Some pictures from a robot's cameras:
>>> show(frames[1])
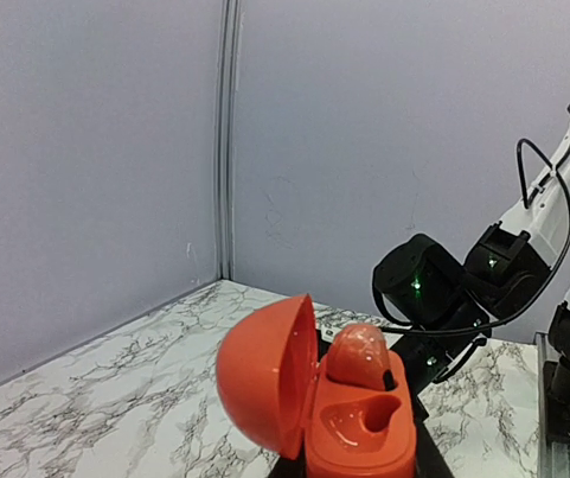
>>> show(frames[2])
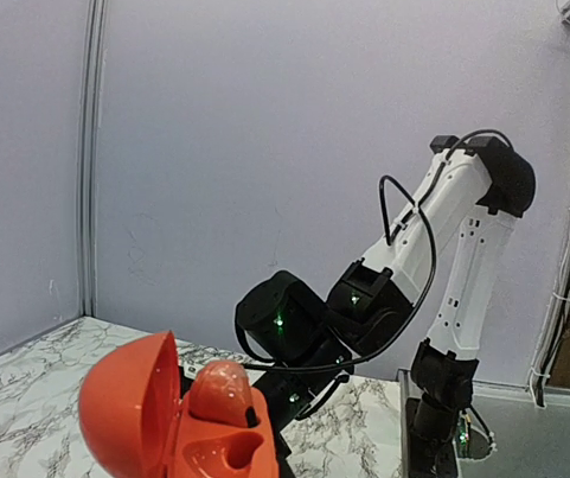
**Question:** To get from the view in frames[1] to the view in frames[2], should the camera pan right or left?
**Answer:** right

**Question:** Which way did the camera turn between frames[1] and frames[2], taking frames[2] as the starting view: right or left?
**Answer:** left

